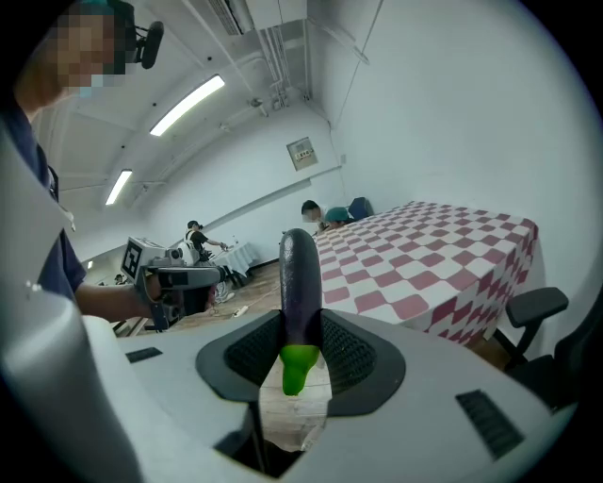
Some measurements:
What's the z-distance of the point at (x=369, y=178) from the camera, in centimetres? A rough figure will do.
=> 178
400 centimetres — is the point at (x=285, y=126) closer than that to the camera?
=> Yes
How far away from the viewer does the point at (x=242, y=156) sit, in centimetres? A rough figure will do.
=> 257
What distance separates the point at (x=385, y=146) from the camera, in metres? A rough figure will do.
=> 1.10
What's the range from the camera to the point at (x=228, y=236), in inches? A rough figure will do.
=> 125
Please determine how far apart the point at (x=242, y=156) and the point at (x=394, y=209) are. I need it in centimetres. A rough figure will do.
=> 291
